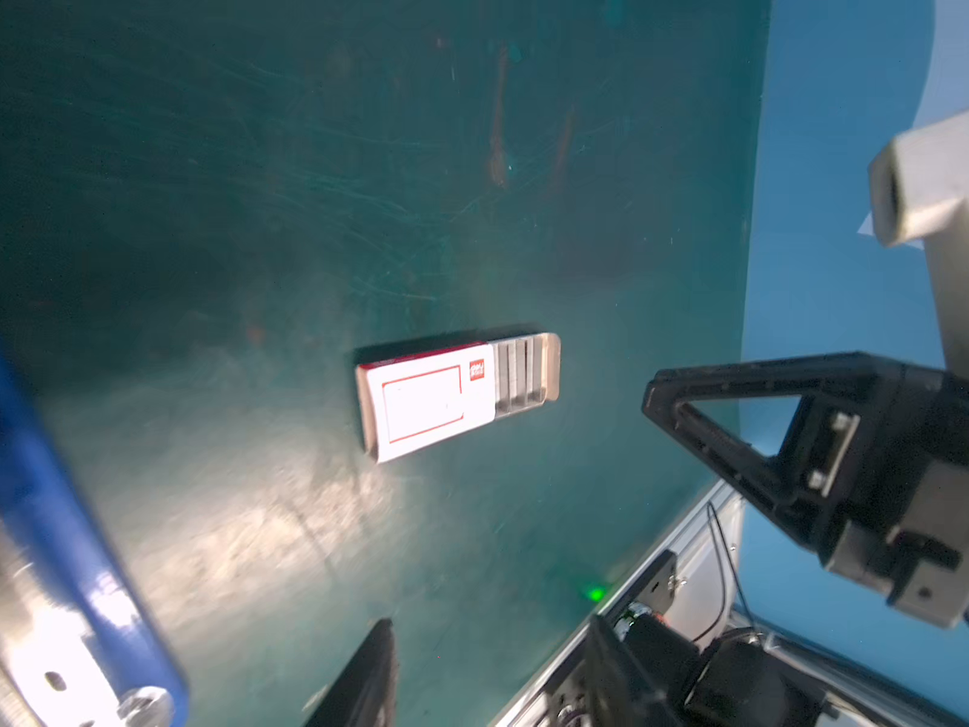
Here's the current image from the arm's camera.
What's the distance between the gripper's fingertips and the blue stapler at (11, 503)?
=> 14.1 centimeters
